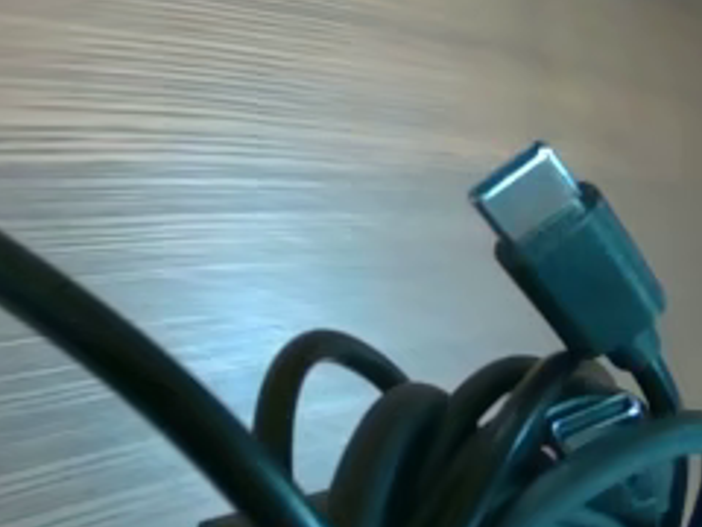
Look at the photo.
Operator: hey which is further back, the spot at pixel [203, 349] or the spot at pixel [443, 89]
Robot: the spot at pixel [443, 89]
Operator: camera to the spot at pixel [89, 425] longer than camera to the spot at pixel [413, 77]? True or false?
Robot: false
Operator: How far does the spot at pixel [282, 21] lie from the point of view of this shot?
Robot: about 0.325 m
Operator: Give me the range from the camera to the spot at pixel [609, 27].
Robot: about 0.490 m
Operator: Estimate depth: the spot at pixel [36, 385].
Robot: about 0.247 m
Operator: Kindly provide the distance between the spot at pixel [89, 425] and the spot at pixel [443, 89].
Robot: about 0.203 m
